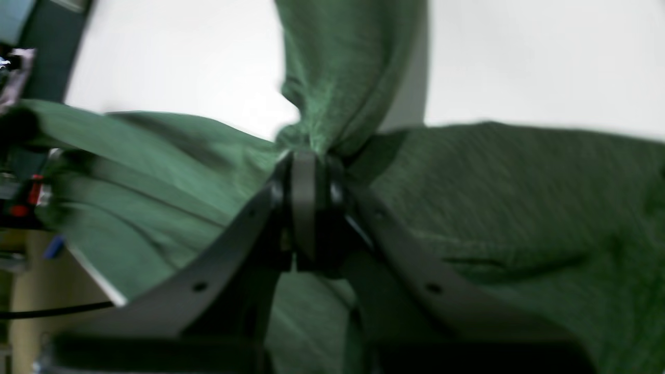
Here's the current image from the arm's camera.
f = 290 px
The distance from the camera to the surface at (195,37) is thirty-three centimetres.
Looking through the camera, the surface at (563,20) is about sixteen centimetres away.
Taking the surface at (425,209) as the reference, the surface at (208,112) is farther away by fourteen centimetres.
Depth-wise, of the surface at (491,51) and the surface at (261,86), the nearer is the surface at (491,51).
The scene depth at the surface at (591,117) is fourteen centimetres.
